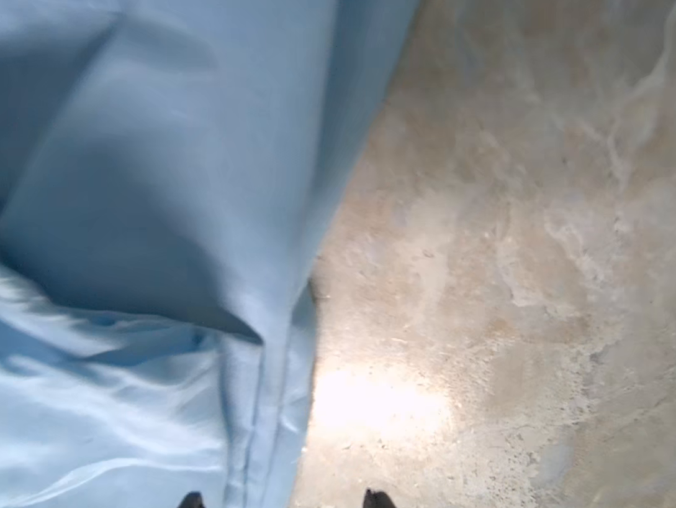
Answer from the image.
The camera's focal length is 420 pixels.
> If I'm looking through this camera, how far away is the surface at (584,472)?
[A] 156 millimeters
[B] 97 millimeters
A
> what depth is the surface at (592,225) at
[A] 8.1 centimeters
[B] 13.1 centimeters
B
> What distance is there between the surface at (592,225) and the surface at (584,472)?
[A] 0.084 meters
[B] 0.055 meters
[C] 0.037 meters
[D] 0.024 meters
A
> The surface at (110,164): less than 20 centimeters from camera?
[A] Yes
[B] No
A
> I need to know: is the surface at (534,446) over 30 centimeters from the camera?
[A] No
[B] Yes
A
